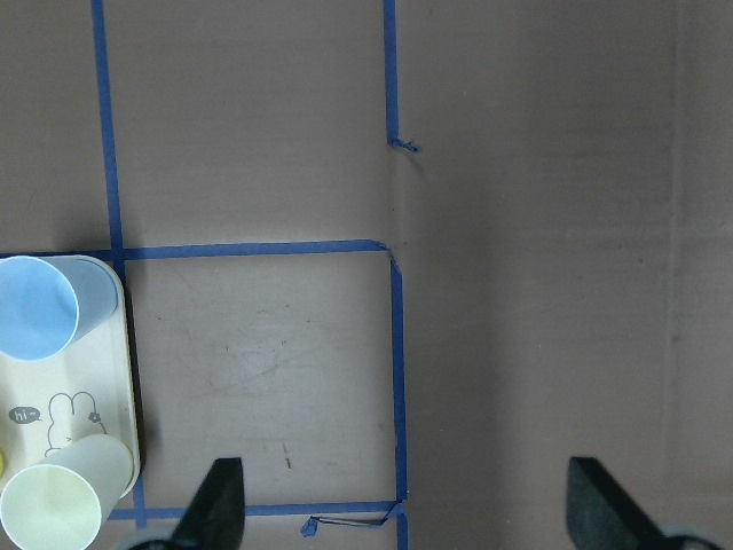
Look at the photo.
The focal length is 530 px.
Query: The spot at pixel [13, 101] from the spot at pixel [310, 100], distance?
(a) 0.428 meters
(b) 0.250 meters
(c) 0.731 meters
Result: (b) 0.250 meters
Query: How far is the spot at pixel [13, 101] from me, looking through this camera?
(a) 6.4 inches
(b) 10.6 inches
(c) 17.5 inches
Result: (c) 17.5 inches
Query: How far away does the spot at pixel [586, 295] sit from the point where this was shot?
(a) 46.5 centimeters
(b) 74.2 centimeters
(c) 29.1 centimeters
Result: (a) 46.5 centimeters
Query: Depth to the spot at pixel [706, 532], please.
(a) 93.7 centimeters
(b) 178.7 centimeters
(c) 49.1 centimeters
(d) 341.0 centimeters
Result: (c) 49.1 centimeters
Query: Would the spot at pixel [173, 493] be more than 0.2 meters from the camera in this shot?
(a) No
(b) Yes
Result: (b) Yes
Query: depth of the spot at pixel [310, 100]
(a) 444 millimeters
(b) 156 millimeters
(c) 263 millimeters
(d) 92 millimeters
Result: (a) 444 millimeters
